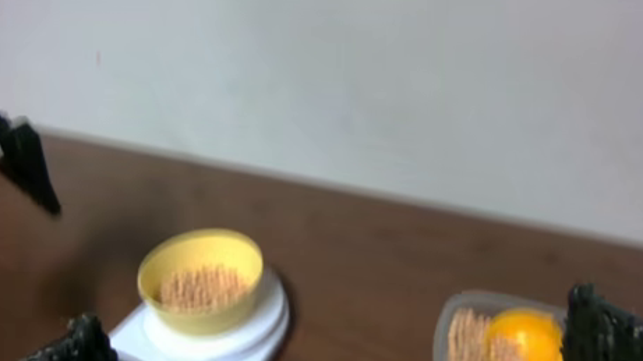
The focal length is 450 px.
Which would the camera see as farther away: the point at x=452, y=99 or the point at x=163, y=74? The point at x=163, y=74.
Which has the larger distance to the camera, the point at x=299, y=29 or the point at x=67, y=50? The point at x=67, y=50.
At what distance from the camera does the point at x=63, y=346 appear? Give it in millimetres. 78 mm.
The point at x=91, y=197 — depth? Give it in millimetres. 695 mm.
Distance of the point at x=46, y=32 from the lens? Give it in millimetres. 825 mm.
